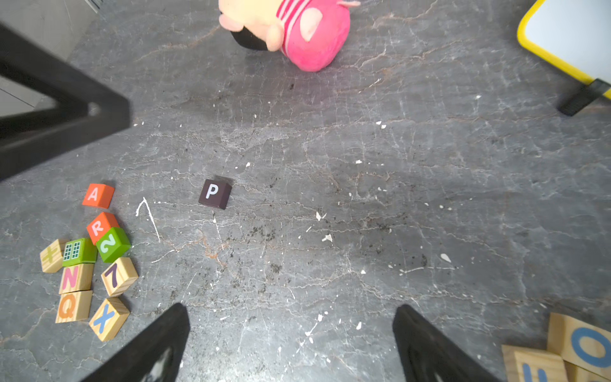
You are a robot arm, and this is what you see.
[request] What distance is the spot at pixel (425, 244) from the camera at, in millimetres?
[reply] The depth is 210 millimetres.
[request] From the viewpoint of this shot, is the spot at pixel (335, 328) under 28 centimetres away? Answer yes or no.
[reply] Yes
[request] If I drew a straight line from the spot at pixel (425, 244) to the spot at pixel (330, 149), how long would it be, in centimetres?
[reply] It comes to 13.9 centimetres.
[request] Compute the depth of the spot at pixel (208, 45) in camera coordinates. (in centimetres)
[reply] Roughly 36.4 centimetres from the viewpoint.
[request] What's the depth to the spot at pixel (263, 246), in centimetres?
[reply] It's about 24.2 centimetres away.
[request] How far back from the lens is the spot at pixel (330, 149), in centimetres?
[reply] About 26.1 centimetres from the camera.
